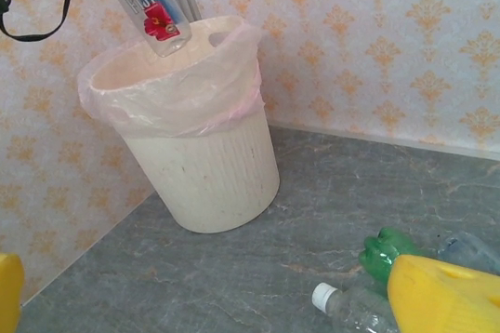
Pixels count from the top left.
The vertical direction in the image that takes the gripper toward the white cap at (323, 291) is down.
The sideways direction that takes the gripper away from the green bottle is left.
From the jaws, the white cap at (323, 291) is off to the right as seen in the photo.
